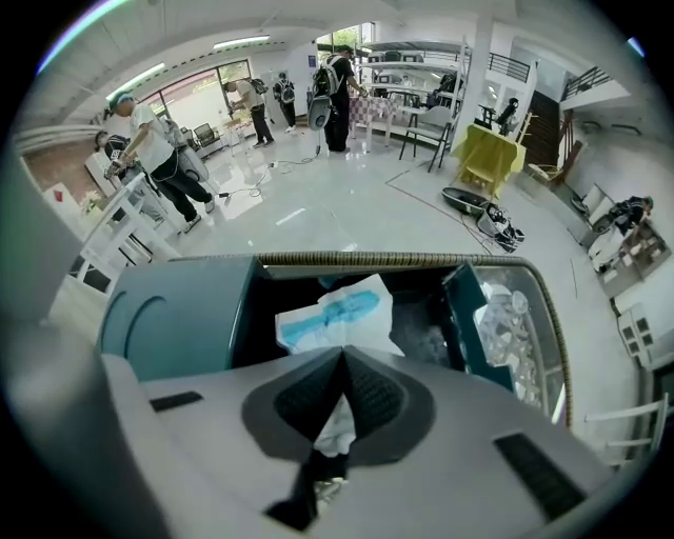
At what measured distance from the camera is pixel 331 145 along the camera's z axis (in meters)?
2.03

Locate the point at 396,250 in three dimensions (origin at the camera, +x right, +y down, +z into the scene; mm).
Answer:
(360, -118, 1022)

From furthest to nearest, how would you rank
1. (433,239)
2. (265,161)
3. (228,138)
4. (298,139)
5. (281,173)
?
(228,138) → (298,139) → (265,161) → (281,173) → (433,239)

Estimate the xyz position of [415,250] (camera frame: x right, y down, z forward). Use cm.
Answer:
(49.1, -12.0, 101.0)

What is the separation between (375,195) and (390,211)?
262mm

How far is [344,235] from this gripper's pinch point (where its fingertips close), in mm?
1056

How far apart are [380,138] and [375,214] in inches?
95.88

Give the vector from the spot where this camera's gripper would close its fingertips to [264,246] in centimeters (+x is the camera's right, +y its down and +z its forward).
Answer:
(-57.6, -21.1, 101.4)

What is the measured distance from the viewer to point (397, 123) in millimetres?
2527

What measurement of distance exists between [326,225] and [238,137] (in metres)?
4.99

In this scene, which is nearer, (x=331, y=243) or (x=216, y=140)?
(x=331, y=243)

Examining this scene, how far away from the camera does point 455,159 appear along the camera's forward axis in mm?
1976

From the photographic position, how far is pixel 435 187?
1.45m

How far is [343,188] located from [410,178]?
78.0 centimetres

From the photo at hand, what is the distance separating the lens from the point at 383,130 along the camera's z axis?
244.1 cm

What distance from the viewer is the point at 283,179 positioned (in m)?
1.69

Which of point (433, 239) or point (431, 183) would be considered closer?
point (433, 239)

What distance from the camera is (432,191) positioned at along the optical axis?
1415 millimetres

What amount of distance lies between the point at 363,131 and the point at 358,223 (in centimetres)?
313.1

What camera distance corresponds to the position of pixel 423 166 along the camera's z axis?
175.0cm

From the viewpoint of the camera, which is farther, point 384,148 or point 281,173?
point 384,148

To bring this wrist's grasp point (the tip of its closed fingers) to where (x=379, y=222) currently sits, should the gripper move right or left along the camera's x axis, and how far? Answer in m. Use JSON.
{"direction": "right", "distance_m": 0.293}

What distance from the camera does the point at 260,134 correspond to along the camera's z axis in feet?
8.43

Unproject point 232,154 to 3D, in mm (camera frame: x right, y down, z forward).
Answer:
(-2591, -2677, 2819)

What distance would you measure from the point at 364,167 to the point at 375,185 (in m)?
0.46

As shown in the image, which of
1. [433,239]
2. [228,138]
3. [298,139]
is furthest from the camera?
[228,138]
